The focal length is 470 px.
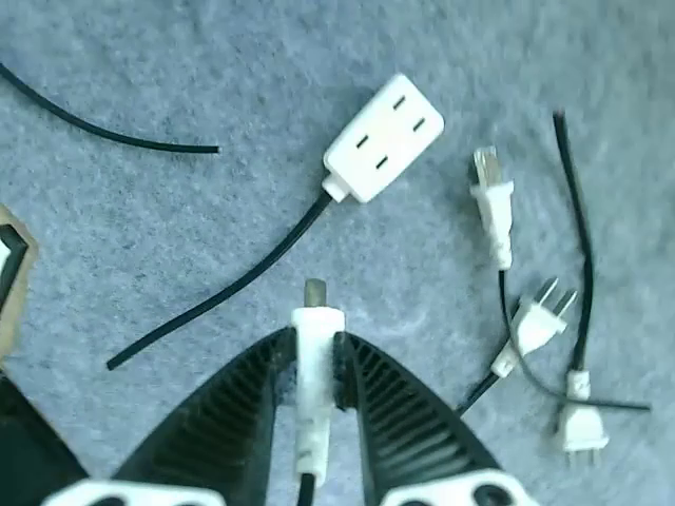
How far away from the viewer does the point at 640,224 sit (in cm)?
23.8

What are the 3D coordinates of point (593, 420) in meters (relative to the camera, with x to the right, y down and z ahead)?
(0.127, 0.087, 0.250)

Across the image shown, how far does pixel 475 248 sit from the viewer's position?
233 mm

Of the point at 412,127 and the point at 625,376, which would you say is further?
the point at 625,376

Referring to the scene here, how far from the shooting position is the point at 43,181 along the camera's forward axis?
213 mm

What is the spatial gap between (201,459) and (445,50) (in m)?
0.193

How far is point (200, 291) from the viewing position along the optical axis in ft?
0.745

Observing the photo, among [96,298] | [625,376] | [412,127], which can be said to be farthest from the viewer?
[625,376]

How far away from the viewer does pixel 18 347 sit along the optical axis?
0.225m

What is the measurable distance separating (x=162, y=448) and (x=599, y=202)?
223 millimetres

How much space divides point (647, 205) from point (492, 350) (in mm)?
105

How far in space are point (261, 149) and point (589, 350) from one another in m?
0.195

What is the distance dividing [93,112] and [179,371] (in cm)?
12.6

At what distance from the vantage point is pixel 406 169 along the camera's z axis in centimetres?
22.2

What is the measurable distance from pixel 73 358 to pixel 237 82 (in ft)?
0.499

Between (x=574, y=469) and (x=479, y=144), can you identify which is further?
(x=574, y=469)

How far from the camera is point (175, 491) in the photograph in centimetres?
7.6

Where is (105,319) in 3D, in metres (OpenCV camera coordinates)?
(-0.116, 0.032, 0.226)

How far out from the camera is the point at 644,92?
0.733 feet

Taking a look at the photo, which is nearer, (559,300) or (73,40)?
(73,40)

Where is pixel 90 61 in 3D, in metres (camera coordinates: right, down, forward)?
(-0.111, -0.082, 0.204)

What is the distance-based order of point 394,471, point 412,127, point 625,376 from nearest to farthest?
point 394,471, point 412,127, point 625,376

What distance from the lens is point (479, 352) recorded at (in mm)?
245
